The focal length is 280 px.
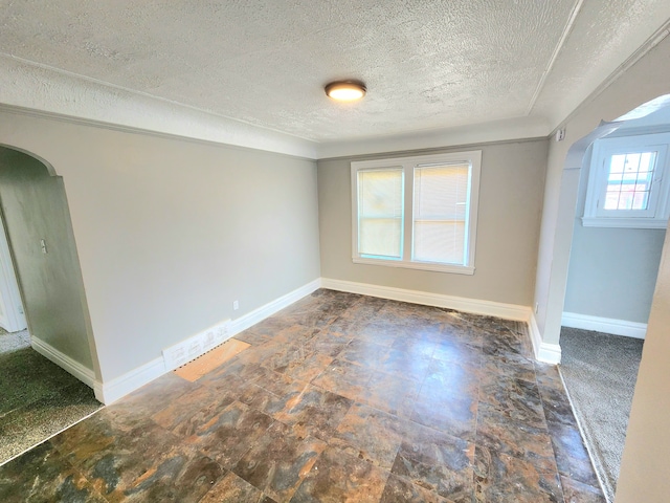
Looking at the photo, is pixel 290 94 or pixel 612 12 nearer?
pixel 612 12

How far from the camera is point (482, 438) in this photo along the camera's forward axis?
73.2 inches

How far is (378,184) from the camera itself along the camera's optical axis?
4258mm

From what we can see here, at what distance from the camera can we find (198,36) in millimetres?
1350

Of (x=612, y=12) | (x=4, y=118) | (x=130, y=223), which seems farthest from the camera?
(x=130, y=223)

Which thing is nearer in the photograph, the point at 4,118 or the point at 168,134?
the point at 4,118

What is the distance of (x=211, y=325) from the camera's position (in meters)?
3.08

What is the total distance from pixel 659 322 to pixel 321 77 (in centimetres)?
205

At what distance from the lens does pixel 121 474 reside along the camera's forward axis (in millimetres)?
1657

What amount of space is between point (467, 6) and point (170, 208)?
2.61 m

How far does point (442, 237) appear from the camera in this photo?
3.91 metres

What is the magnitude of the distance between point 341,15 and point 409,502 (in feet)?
7.90

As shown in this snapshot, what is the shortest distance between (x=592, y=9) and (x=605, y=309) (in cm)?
336

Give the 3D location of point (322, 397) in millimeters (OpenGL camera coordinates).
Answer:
(-99, -1199, -2275)

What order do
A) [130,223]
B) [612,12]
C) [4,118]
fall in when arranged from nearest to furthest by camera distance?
[612,12], [4,118], [130,223]

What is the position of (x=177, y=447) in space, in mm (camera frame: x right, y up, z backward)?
(-1040, -1295, -1828)

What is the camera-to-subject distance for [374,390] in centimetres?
236

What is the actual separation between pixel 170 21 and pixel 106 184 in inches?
58.4

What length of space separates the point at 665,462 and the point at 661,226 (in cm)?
317

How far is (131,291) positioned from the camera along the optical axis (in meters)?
2.36

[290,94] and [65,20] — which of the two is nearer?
[65,20]

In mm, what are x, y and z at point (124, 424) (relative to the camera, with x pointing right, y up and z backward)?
(-1548, -1271, -2033)

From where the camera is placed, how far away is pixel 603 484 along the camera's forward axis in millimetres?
1534
